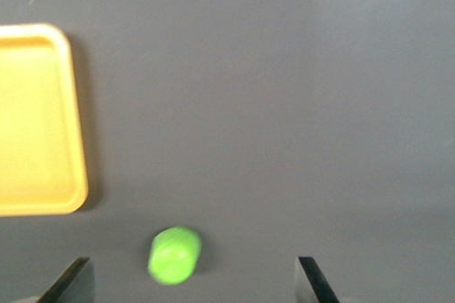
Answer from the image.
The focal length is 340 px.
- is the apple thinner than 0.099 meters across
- Yes
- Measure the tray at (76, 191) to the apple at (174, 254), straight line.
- Approximately 0.169 meters
